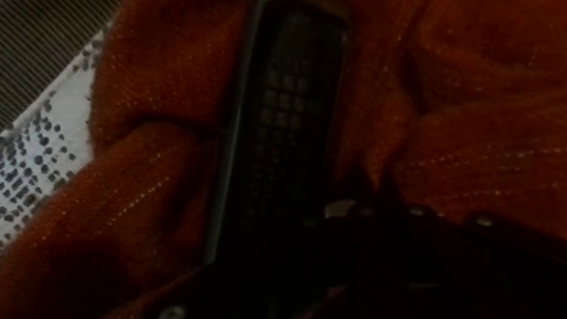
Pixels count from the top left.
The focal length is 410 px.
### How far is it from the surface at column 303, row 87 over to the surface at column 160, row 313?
approx 4.8 in

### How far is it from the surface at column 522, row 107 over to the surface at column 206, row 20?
approx 5.7 in

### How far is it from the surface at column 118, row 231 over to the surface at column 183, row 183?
approx 1.6 in

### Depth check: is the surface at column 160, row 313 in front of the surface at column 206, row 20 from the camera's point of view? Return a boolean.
True

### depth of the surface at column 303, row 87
7.2 in.

